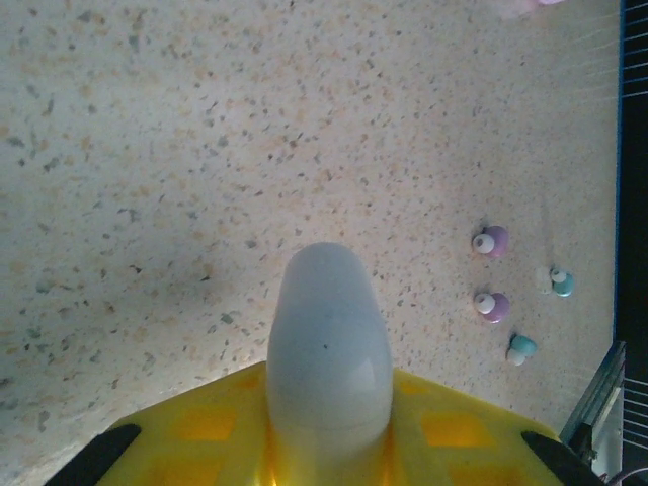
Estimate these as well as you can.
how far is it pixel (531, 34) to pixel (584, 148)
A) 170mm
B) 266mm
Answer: A
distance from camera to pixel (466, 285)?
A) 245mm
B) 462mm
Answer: A
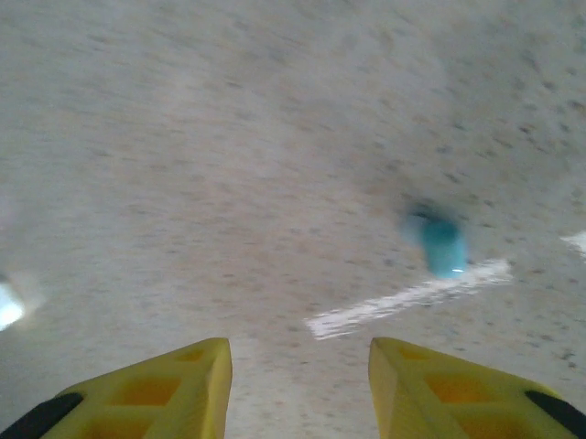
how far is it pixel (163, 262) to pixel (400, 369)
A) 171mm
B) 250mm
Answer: A
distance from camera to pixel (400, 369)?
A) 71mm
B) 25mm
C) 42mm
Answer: A
